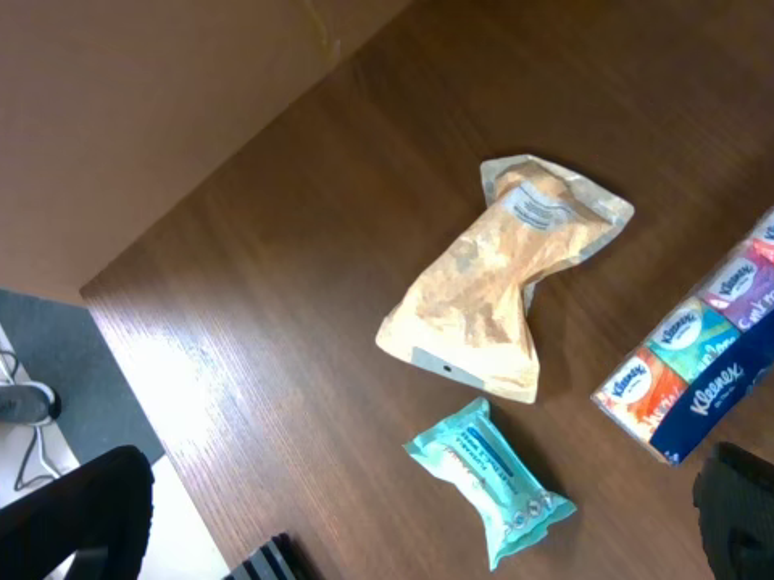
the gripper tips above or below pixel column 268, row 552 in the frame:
above
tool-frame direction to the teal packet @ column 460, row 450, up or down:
down
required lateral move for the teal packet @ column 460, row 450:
right
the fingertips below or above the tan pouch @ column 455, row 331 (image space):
below
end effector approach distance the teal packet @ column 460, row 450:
9.5 inches
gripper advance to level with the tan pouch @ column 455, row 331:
12.4 inches
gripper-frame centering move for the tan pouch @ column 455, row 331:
0.4 inches right, 6.1 inches down
